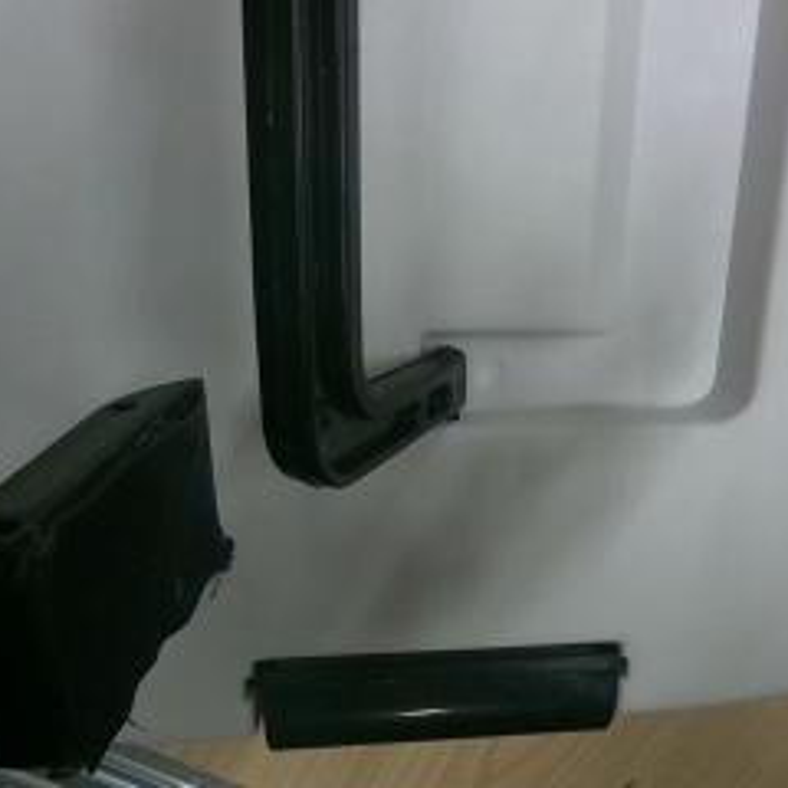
At full length, the black latch measures close to 6.7 centimetres.
